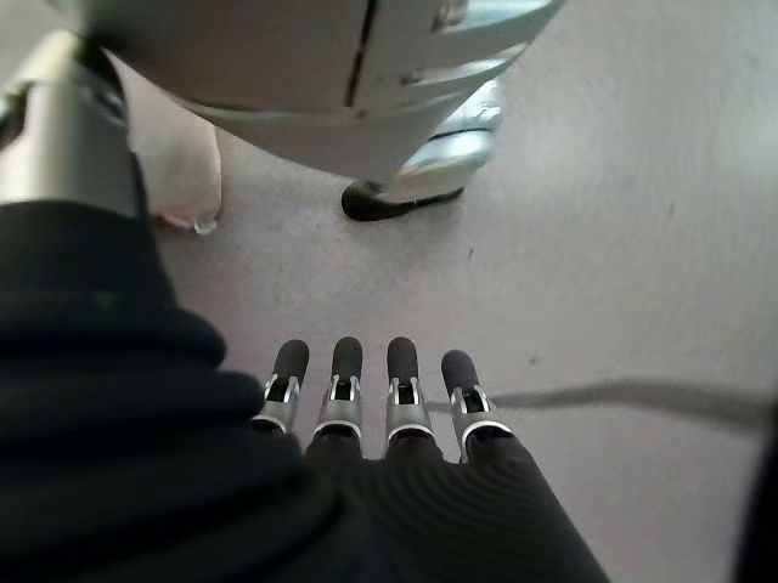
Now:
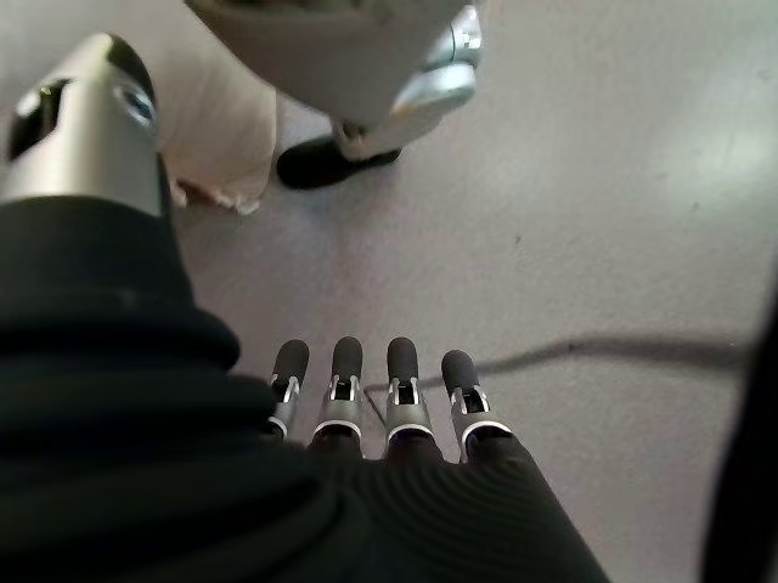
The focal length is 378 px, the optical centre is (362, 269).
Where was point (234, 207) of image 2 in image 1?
[192, 227]
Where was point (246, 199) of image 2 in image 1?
[202, 221]
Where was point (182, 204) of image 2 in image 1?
hidden
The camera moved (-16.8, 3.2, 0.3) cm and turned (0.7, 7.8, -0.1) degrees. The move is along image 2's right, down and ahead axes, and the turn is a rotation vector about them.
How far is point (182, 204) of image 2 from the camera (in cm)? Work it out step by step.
Match in image 1: hidden, so can't triangulate
Depth by eye ≈ 60.4 cm
